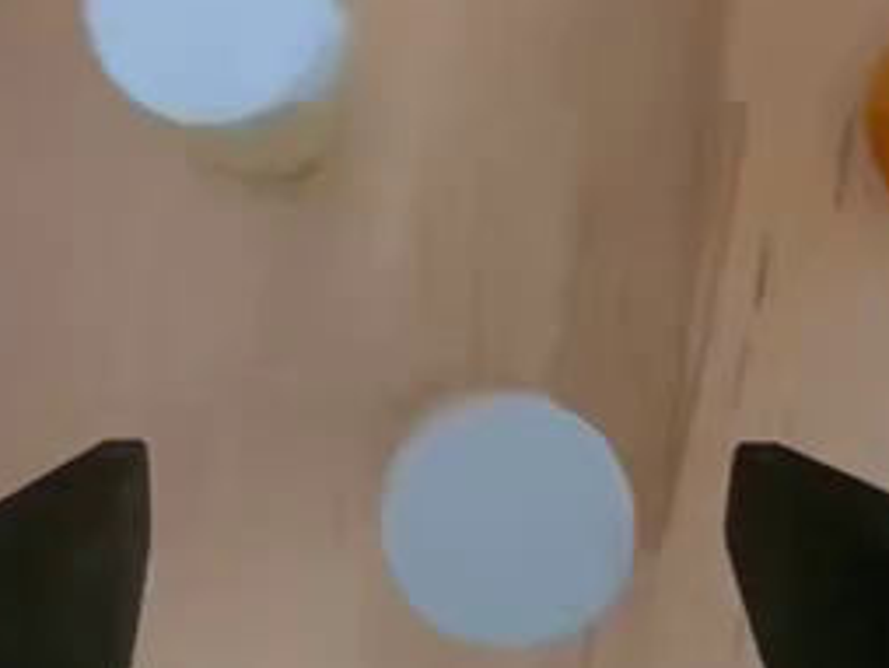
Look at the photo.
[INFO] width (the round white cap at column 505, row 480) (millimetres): 25
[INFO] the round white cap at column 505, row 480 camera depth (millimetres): 116
